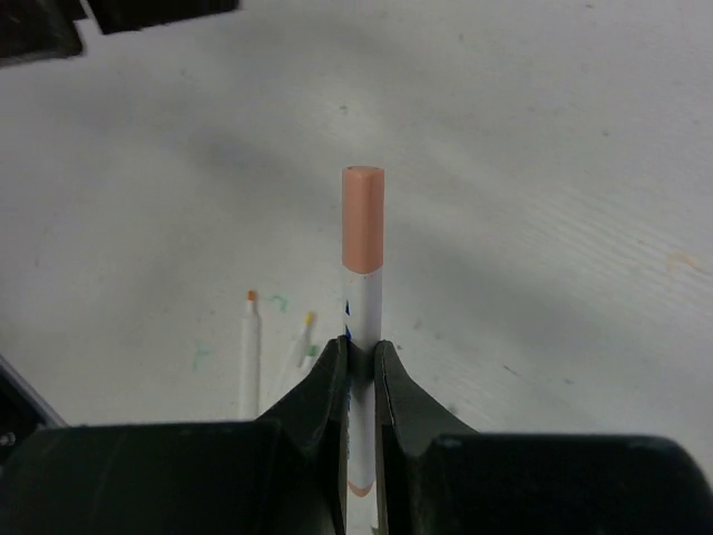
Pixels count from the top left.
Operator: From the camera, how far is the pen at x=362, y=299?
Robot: 13.4cm
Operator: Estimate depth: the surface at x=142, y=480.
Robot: 3.2cm
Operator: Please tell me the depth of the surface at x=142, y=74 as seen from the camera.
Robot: 38.3cm
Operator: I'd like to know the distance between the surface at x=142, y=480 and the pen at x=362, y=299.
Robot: 10.4cm
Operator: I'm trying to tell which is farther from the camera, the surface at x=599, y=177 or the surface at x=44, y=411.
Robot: the surface at x=44, y=411
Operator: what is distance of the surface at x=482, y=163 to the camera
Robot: 27.1cm
